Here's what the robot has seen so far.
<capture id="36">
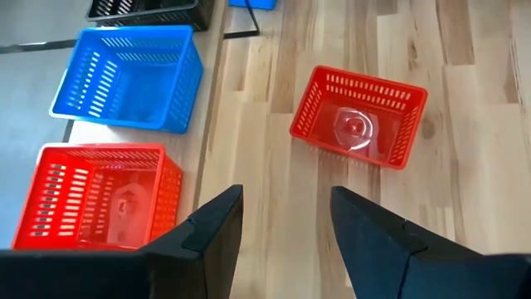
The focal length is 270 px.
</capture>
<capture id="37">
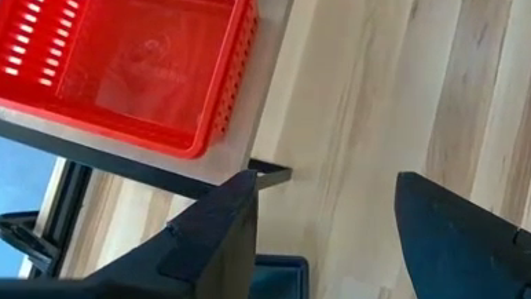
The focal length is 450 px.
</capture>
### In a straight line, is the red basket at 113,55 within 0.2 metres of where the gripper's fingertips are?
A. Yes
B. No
B

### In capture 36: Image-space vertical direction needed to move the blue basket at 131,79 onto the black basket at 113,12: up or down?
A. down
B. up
B

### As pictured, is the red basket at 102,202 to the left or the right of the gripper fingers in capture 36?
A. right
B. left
B

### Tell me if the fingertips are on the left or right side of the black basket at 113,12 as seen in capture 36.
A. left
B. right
B

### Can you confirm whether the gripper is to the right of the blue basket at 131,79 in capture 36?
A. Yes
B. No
A

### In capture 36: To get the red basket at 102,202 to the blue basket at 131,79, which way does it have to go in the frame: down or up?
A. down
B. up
B

